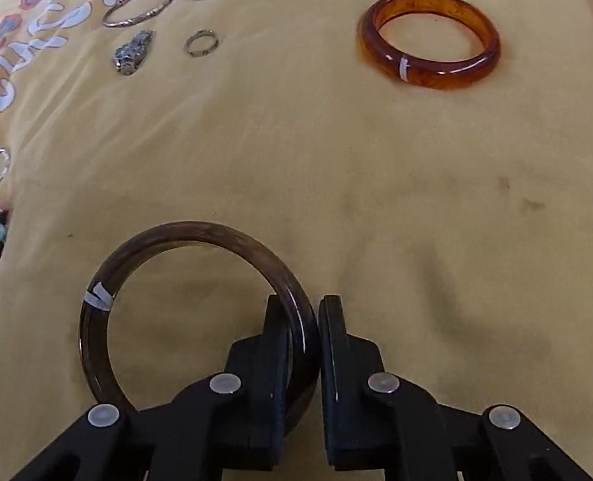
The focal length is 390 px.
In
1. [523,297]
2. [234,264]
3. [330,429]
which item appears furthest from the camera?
[234,264]

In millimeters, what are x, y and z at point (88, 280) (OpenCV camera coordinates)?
(-89, 19, 152)

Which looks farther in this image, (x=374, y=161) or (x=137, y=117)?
(x=137, y=117)

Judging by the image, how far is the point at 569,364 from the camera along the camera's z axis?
0.103 m

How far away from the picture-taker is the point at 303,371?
104 mm

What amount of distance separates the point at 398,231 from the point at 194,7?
21.8cm

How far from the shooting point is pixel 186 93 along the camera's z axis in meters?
0.191

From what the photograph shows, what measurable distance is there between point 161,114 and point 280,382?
0.157m

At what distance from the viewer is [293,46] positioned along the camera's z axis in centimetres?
19.0

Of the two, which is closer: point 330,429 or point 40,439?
point 330,429

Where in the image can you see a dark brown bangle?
[192,313]

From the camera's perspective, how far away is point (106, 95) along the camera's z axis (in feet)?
0.681

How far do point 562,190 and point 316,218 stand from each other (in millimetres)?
99

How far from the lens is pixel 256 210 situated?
0.152 m

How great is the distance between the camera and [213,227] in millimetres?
119

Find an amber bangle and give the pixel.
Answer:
[427, 47]

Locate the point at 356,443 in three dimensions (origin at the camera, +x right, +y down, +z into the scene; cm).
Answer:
(1.1, 3.9, 6.7)

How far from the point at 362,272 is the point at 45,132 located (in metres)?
0.209

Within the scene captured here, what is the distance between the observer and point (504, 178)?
0.136m
